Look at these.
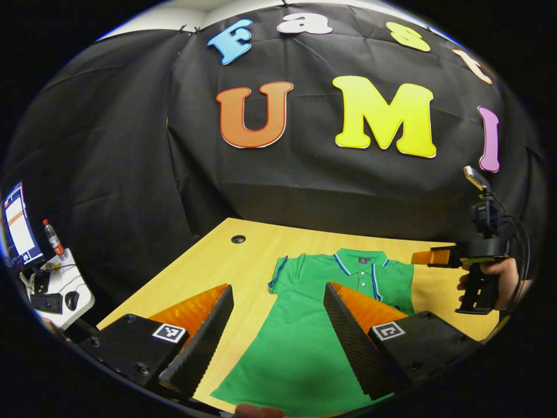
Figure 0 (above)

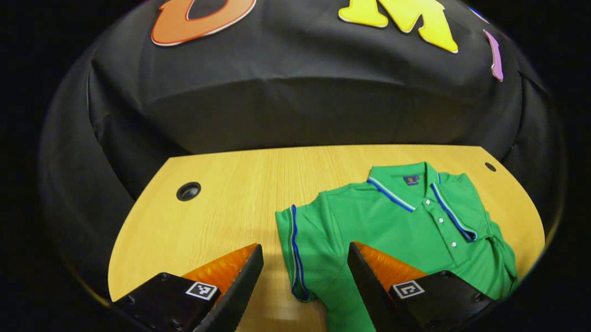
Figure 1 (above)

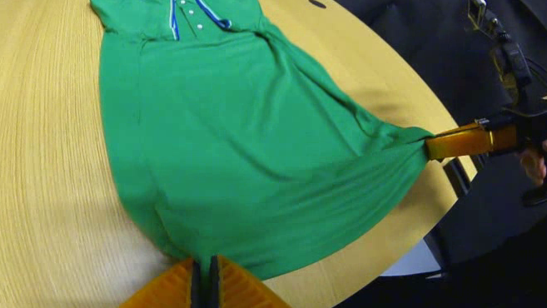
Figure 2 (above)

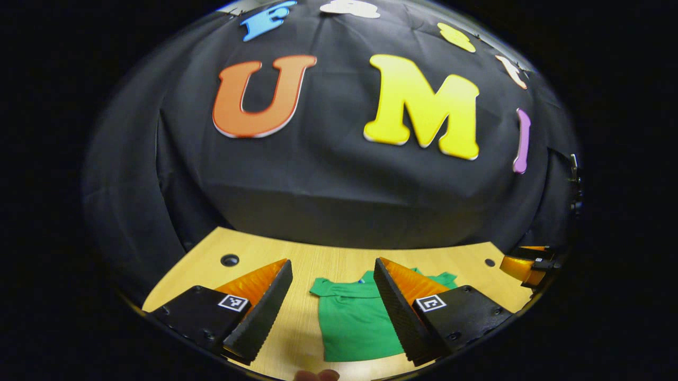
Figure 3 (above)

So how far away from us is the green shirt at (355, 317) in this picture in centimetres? 24.6
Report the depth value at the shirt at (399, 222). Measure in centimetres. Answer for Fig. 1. 21.7
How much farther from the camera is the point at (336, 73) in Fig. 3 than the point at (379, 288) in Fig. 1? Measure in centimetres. 24.1
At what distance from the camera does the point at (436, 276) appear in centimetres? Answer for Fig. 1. 5.6
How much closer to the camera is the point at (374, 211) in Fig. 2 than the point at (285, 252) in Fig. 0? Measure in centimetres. 29.8
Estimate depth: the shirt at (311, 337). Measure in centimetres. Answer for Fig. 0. 25.9
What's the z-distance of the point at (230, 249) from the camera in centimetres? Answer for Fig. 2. 18.5
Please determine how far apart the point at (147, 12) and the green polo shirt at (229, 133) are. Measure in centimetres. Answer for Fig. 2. 27.2
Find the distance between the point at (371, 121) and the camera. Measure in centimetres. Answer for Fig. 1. 36.9
